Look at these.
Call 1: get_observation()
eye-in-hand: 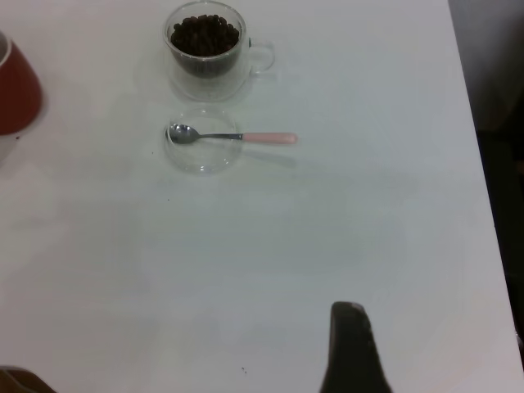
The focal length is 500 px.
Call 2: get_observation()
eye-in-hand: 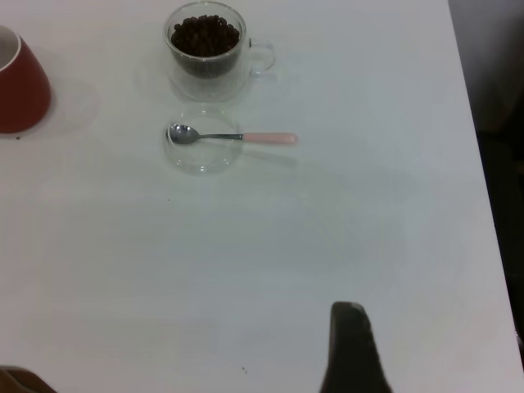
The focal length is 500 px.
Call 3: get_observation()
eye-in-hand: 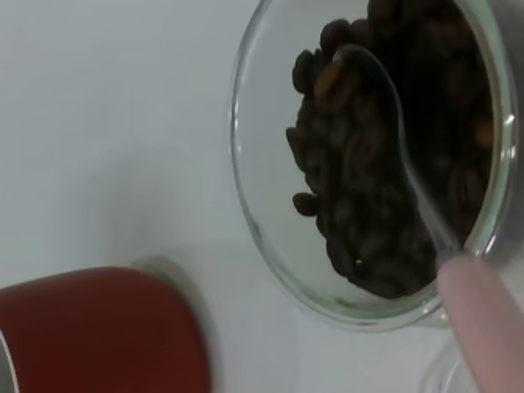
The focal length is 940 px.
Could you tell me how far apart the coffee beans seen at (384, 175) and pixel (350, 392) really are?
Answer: 12.8 centimeters
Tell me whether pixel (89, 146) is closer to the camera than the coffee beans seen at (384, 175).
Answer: nope
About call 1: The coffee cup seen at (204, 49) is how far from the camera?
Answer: 53.0 centimeters
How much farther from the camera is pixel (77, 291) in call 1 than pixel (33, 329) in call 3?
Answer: 11.4 centimeters
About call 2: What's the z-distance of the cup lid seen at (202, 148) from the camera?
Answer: 54.2 centimeters
